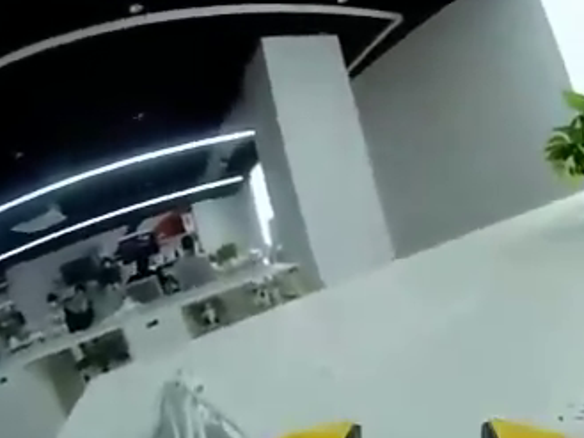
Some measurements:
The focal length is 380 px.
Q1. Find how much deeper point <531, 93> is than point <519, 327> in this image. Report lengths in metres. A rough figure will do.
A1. Roughly 1.7 m.

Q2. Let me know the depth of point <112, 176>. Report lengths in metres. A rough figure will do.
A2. Somewhere near 4.8 m.

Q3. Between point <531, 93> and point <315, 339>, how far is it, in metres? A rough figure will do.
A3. My estimate is 2.4 m.

